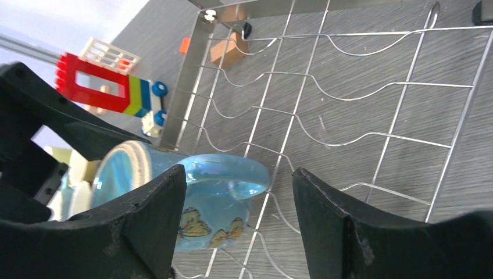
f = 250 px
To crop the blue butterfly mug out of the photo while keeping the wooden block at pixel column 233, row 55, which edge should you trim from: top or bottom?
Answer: bottom
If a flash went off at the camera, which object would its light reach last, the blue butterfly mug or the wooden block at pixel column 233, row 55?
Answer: the wooden block
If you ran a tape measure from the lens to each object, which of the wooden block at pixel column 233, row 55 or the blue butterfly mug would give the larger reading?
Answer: the wooden block
